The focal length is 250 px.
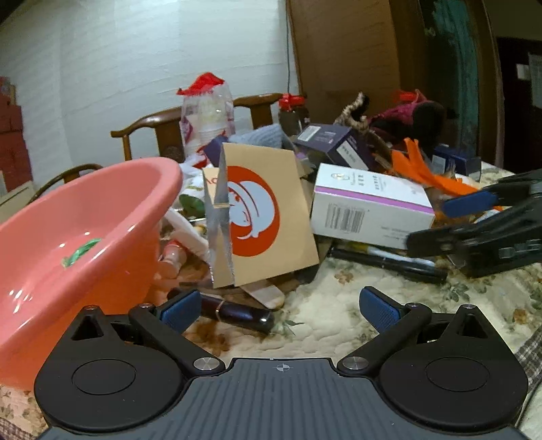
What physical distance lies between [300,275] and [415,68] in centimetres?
87.9

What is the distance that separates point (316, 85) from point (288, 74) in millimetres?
218

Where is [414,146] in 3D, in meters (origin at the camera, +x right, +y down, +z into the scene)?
(0.136, -0.085, 0.224)

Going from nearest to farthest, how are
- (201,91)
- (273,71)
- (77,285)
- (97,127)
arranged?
1. (77,285)
2. (201,91)
3. (97,127)
4. (273,71)

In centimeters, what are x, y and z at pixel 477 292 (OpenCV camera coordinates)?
(17.4, 5.6, 16.9)

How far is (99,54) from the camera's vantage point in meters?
0.858

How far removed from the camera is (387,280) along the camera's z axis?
0.210 m

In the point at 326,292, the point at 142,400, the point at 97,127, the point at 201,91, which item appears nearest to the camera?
the point at 142,400

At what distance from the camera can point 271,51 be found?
48.15 inches

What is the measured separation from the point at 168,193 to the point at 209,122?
0.350m

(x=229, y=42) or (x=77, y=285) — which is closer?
(x=77, y=285)

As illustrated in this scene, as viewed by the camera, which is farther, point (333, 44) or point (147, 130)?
point (147, 130)

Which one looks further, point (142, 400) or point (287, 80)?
point (287, 80)

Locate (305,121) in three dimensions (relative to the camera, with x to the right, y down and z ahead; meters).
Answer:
(0.053, -0.229, 0.506)

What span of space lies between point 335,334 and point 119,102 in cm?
145.5

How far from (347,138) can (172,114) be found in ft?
2.866

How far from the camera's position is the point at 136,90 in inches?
40.48

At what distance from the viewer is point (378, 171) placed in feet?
0.895

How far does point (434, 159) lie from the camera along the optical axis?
37.5 centimetres

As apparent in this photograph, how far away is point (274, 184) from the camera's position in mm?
208

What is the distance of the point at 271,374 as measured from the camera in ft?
0.189

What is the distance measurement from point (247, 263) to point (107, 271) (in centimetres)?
9.6

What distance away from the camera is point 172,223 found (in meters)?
0.307
